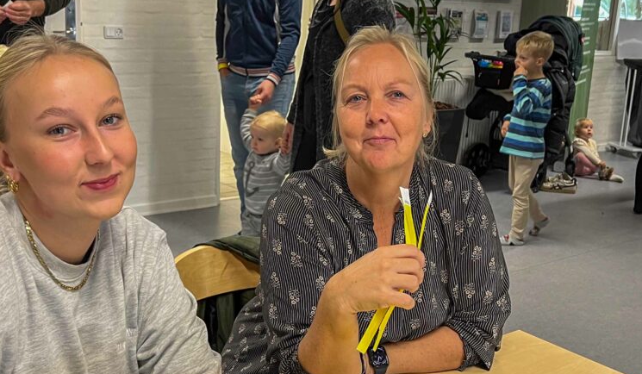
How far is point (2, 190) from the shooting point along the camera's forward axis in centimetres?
109

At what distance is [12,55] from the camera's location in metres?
1.05

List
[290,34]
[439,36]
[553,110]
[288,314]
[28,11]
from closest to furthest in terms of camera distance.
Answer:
[288,314] < [28,11] < [290,34] < [553,110] < [439,36]

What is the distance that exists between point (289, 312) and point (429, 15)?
4881 mm

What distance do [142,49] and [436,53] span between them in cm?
228

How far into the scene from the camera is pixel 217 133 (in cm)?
485

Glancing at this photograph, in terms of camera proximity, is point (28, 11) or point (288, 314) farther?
point (28, 11)

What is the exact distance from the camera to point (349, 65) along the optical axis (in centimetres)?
157

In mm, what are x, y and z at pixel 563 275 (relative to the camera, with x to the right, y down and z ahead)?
(1315, 481, 4004)

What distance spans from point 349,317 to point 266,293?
326 mm

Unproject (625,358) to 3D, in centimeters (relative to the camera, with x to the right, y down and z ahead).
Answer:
(127, 71, 307)

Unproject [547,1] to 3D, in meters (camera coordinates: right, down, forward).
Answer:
(1.98, -1.63, 6.53)

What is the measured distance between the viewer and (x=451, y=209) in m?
1.57

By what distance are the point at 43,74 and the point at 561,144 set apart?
4.26 meters

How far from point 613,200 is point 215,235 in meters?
3.20

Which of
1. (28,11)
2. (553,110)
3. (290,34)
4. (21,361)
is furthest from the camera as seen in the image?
(553,110)

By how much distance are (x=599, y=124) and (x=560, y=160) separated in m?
1.64

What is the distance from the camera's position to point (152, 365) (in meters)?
1.17

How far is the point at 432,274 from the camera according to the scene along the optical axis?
150cm

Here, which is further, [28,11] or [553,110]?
[553,110]

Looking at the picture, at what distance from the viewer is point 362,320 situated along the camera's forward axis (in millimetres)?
1424

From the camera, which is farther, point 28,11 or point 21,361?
point 28,11

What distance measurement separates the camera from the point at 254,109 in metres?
3.69
